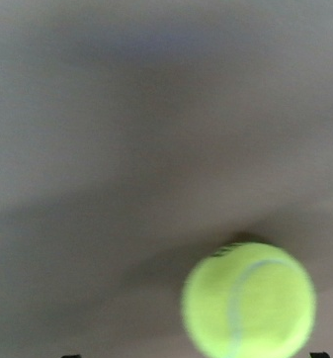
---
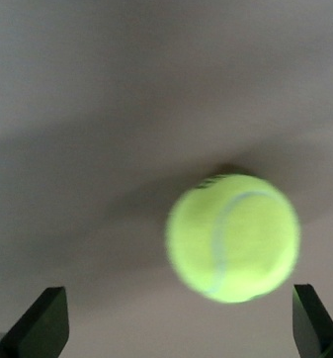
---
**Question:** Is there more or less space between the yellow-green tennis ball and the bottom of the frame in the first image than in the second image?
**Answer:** less

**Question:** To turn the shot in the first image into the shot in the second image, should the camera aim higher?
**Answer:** no

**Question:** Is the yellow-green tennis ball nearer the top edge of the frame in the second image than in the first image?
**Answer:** yes

